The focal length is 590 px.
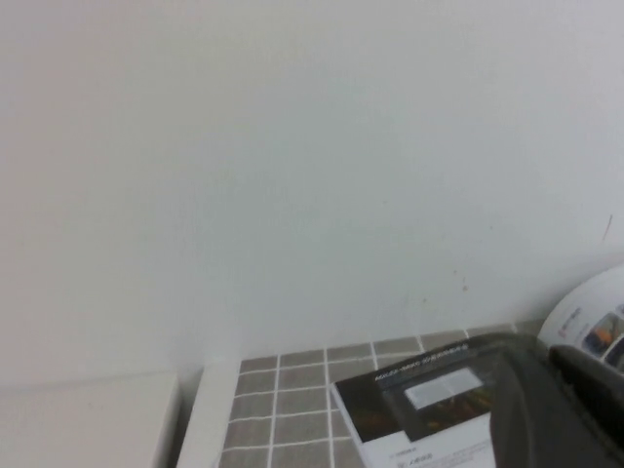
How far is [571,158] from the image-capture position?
55.3 cm

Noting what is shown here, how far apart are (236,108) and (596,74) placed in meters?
0.318

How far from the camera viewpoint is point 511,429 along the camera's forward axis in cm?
10.0

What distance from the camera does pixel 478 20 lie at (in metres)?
0.496

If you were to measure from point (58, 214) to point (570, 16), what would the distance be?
480 millimetres

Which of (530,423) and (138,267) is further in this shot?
(138,267)

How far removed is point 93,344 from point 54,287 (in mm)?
73

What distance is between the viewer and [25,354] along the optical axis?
598 mm

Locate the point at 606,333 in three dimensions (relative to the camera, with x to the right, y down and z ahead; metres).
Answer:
(0.273, 0.085, 0.544)

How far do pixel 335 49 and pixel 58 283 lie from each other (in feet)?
1.110

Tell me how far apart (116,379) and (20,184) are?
0.225 meters

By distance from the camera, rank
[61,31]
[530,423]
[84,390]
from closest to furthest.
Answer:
[530,423] < [61,31] < [84,390]

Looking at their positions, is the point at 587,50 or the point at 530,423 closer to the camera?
the point at 530,423

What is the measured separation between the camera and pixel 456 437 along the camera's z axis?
0.452m

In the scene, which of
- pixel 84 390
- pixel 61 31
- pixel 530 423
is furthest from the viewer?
pixel 84 390

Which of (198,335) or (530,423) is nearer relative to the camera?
(530,423)

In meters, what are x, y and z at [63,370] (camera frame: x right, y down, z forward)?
(-0.251, 0.133, 0.610)

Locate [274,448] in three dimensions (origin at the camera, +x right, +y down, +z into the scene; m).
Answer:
(-0.028, 0.168, 0.480)

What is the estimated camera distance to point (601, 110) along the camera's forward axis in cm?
53.6

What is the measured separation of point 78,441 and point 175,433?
0.086m

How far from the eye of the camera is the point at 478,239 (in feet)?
1.910

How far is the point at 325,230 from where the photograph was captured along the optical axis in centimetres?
56.5

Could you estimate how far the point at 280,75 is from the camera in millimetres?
501
